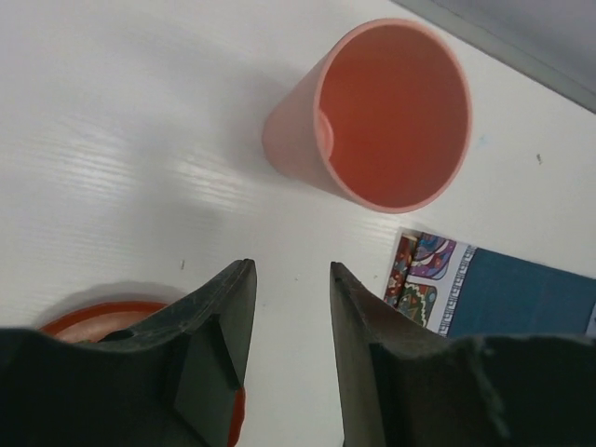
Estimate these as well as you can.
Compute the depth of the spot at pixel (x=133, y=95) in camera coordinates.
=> I'd say 23.5 cm.
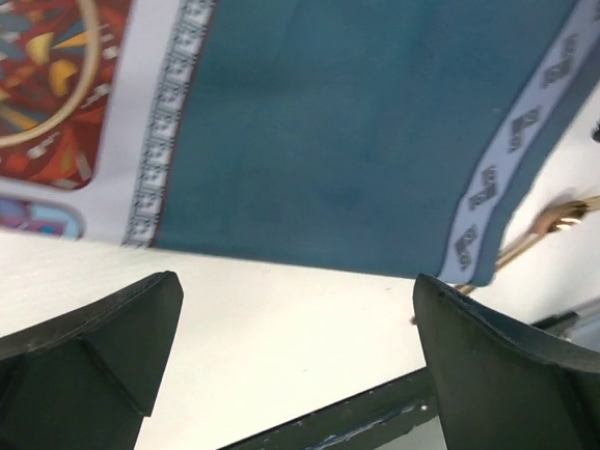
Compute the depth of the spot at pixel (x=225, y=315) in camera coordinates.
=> I'd say 28.0 cm.
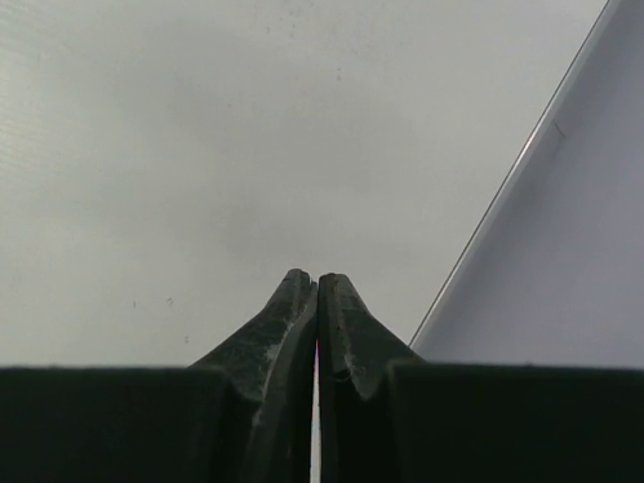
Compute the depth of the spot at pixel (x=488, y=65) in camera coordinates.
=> I'd say 29.9 cm.
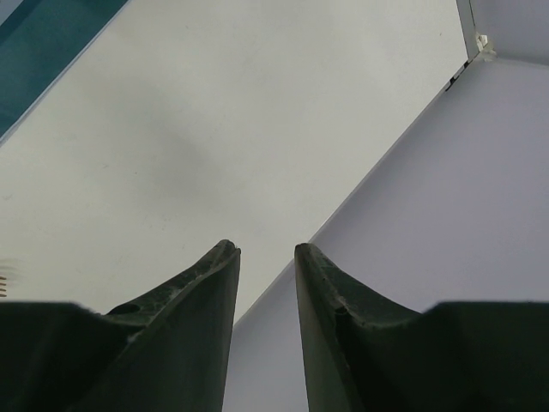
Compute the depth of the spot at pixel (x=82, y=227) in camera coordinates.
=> I'd say 28.4 cm.
